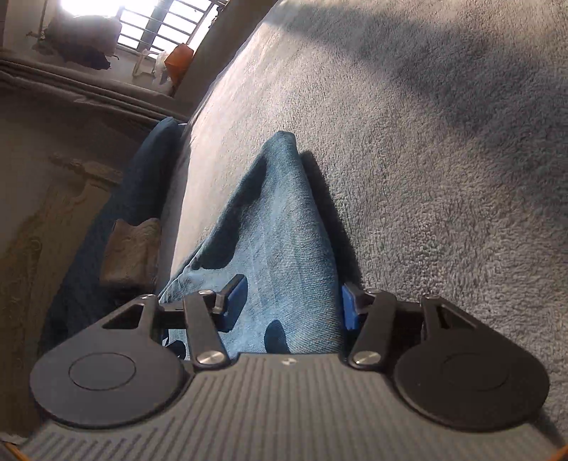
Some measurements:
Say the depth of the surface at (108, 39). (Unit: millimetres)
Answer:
The surface at (108, 39) sits about 1237 mm away.
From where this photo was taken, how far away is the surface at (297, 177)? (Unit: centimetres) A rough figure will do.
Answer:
It's roughly 17 cm from the lens.
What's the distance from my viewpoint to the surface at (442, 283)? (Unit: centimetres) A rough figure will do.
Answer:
The camera is 9 cm from the surface at (442, 283).
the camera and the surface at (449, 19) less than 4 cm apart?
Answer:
no
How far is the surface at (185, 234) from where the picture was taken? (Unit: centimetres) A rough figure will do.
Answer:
Around 46 cm.
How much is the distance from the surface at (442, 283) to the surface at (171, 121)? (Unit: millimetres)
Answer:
Approximately 1082 mm.
